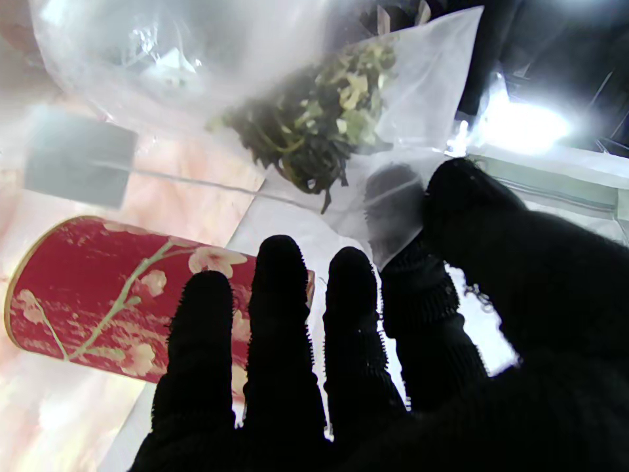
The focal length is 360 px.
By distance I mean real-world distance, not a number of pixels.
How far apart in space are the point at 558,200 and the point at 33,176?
88.7cm

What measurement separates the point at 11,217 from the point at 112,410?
0.834 feet

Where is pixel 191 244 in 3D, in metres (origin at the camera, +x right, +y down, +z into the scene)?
(-0.087, 0.006, 0.266)

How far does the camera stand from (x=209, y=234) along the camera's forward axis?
55.5cm

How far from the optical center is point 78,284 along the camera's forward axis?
0.777 feet

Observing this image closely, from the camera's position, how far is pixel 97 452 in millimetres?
384

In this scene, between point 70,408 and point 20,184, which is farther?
point 70,408

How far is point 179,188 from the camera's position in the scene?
0.43 m

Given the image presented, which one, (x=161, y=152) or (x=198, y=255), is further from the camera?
(x=161, y=152)

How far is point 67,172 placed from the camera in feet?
0.86

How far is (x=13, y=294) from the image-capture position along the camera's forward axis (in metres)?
0.24

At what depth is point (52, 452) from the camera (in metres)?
0.32

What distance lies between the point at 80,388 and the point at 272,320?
31.0 cm

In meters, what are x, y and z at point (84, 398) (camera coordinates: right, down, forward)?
(-0.207, 0.148, 0.344)

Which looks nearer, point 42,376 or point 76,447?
point 42,376

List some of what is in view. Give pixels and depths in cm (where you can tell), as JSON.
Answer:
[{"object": "grey square tag", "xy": [79, 164], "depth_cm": 27.1}, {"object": "tea bag", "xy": [338, 118]}]

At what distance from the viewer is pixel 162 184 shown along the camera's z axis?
39.2 cm

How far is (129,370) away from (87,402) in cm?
15.6
